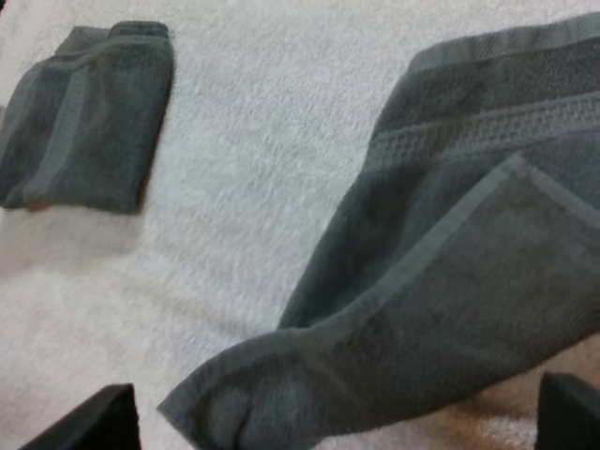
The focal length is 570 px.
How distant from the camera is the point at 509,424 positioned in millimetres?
295

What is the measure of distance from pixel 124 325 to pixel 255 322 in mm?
103

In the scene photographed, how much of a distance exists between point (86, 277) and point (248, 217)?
0.137 meters

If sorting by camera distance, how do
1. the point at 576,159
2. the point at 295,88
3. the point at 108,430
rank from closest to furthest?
the point at 108,430 → the point at 576,159 → the point at 295,88

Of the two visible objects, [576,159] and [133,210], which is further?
[133,210]

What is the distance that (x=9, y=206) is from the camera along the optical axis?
44.0cm

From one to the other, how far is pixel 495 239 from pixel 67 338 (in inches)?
12.00

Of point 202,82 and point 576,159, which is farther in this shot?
point 202,82

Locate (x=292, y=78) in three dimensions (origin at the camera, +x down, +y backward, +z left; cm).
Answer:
(-10.7, -39.7, 1.0)

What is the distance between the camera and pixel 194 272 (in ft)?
1.283

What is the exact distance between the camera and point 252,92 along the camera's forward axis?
407 millimetres

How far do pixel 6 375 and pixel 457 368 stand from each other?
331mm

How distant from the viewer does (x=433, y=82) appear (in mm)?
355

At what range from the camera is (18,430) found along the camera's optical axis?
0.413 m

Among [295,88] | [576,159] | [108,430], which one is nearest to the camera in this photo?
[108,430]

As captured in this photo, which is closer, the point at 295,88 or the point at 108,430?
the point at 108,430

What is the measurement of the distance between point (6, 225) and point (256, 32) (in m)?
0.256

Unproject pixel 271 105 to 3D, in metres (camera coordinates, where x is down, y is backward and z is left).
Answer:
(-0.089, -0.399, 0.025)

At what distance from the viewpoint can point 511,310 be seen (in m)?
0.305

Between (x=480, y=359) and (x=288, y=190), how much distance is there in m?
0.160

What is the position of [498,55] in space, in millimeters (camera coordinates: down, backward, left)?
(-106, -344, -114)

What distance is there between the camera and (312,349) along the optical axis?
33.2 centimetres

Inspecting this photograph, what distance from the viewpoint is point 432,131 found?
0.347m
